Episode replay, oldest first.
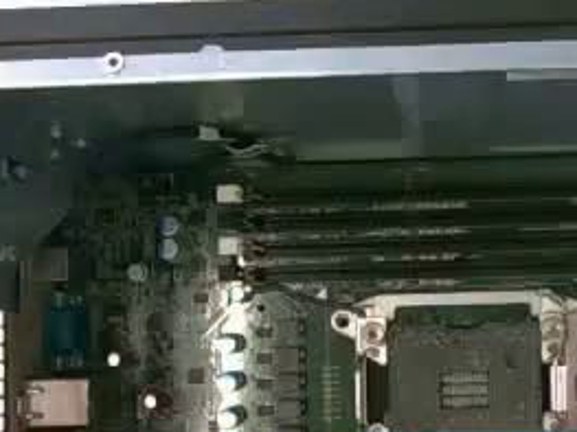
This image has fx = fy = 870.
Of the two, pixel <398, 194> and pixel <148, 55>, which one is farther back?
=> pixel <398, 194>
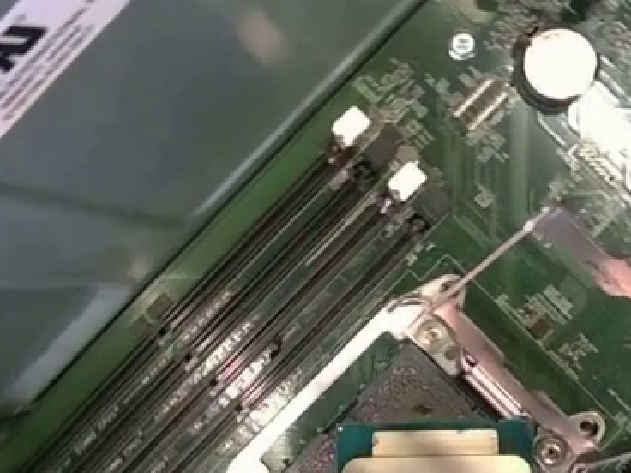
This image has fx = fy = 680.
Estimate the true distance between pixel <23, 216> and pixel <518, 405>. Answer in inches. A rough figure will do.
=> 5
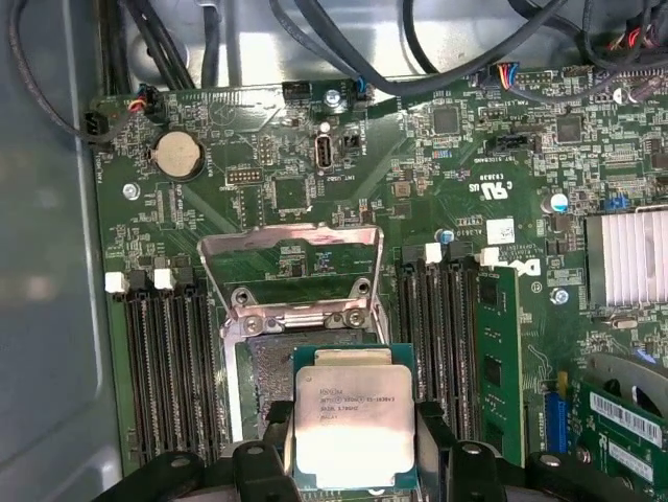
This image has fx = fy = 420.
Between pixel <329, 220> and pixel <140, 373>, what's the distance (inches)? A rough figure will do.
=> 4
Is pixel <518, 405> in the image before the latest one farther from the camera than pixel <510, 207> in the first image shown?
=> No
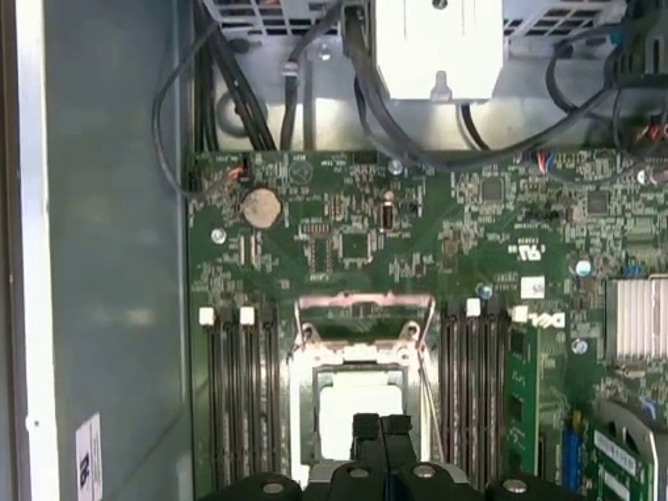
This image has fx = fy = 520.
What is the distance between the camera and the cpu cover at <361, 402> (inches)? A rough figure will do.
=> 11
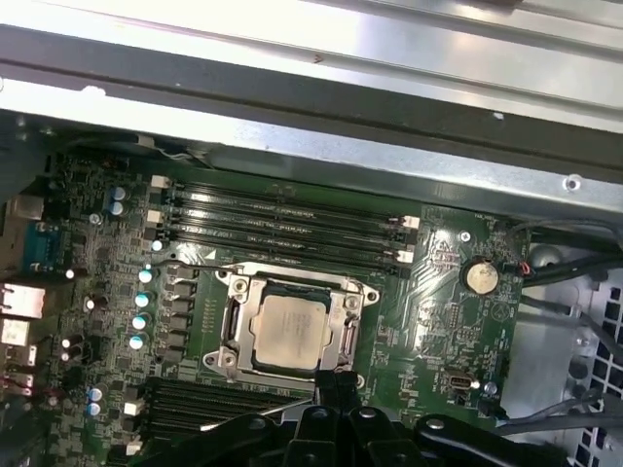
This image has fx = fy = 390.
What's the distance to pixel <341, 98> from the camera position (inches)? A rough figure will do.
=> 4
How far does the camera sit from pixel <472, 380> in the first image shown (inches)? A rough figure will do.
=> 13
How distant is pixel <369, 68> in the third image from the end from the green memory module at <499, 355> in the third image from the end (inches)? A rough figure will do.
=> 5
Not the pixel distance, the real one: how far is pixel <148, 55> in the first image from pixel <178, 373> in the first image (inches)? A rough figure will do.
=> 7
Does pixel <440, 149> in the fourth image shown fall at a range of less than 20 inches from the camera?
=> Yes
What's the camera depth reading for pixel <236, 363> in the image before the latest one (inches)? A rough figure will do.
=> 11
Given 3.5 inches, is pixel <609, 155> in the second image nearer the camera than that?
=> No
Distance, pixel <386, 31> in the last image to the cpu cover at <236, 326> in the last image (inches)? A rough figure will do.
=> 9
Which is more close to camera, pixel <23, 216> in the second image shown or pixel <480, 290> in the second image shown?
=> pixel <23, 216> in the second image shown
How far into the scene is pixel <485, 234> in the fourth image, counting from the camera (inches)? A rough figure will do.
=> 11
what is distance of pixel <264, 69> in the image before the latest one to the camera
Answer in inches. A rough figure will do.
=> 11
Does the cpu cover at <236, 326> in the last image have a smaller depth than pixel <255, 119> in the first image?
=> Yes
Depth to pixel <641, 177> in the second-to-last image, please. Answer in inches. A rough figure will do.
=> 11
